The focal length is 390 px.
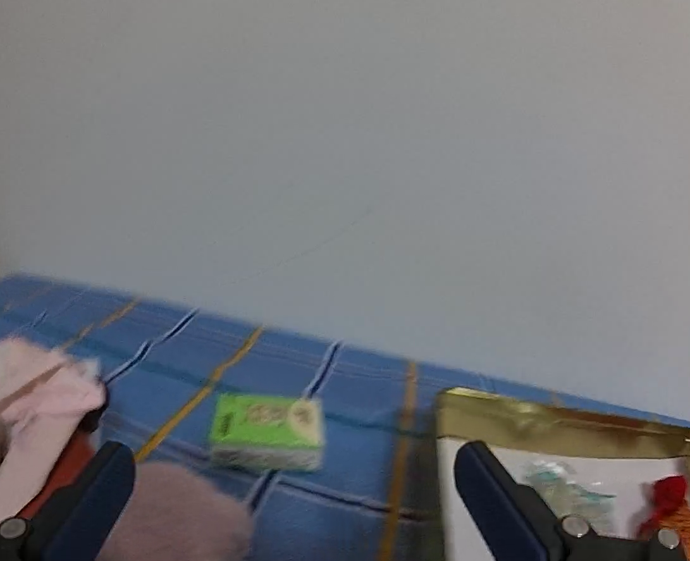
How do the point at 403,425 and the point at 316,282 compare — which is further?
the point at 316,282

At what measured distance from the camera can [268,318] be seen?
390mm

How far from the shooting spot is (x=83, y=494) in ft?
0.202

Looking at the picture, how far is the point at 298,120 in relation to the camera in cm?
33.7

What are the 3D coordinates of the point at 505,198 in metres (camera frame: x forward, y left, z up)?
(0.321, -0.144, 0.075)

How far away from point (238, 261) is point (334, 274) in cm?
9.9

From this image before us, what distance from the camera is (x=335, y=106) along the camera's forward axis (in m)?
0.328

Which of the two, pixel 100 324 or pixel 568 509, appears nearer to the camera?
pixel 568 509

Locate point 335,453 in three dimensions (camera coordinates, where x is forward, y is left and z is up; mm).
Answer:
(223, 4, -106)

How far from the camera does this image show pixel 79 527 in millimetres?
55

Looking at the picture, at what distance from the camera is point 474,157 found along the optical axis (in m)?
0.318

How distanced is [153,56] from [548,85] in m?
0.395

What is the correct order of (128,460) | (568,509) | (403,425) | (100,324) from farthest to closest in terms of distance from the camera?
(100,324)
(403,425)
(568,509)
(128,460)

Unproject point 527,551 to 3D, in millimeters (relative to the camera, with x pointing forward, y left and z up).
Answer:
(60, -41, -54)

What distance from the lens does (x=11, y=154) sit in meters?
0.399

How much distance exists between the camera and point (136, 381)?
25.4 centimetres

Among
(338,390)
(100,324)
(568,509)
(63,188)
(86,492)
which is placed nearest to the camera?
(86,492)

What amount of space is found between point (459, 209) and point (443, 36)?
162mm

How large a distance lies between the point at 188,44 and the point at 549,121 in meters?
0.356

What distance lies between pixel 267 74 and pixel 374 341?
0.280 m

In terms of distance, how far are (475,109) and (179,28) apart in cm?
30.9

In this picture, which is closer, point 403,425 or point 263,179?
point 403,425

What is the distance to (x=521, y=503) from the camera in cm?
7.0
